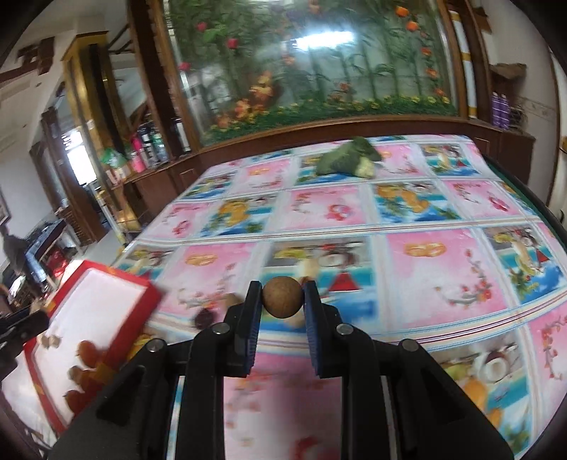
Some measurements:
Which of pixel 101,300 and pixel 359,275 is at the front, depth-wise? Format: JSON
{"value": "pixel 359,275"}
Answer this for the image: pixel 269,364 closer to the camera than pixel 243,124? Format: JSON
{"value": true}
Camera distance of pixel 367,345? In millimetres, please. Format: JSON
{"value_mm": 66}
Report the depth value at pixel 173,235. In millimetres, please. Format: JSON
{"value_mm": 373}
